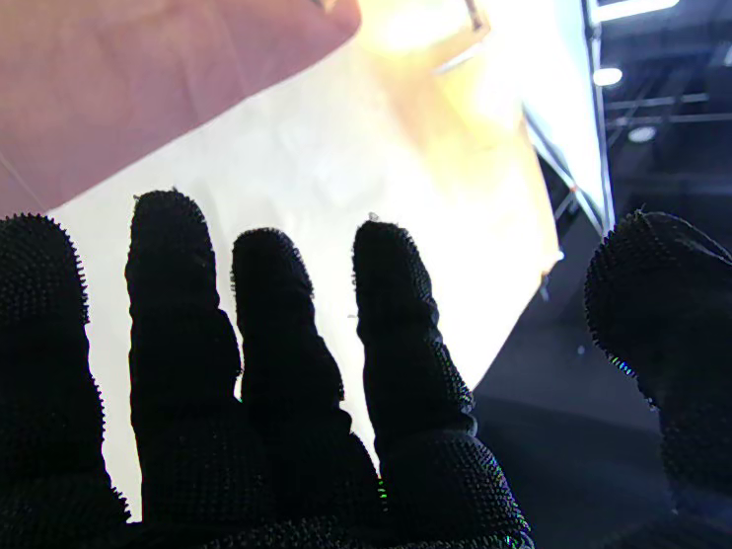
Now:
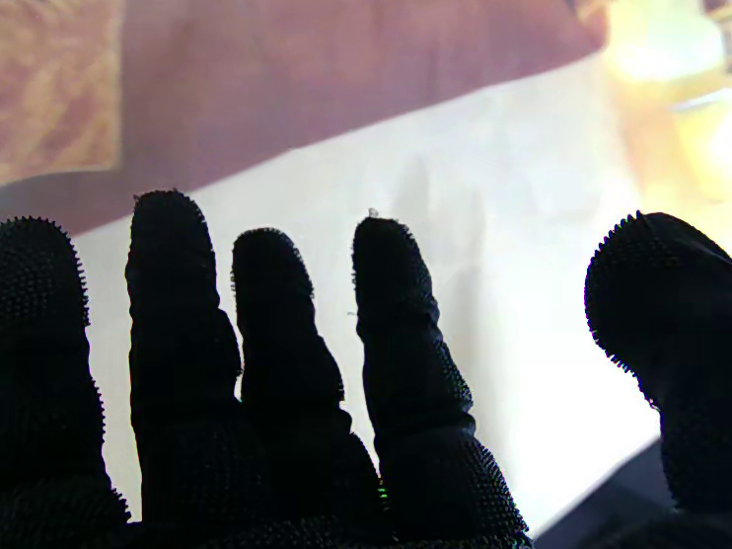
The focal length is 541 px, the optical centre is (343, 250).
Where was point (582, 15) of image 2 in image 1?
[328, 4]
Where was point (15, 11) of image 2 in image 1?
out of view
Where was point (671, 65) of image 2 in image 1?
[423, 34]
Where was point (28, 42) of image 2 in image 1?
out of view
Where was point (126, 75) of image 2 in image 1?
out of view
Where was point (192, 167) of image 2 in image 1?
out of view
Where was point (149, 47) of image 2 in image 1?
out of view
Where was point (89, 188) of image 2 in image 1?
out of view
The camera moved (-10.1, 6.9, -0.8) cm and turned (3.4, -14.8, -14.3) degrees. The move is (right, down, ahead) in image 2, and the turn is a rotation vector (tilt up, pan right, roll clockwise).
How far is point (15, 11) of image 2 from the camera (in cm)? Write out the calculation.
Match in image 1: out of view, so can't triangulate
Depth by eye ≈ 59.9 cm
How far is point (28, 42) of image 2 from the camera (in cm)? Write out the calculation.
Match in image 1: out of view, so can't triangulate
Depth by eye ≈ 61.3 cm
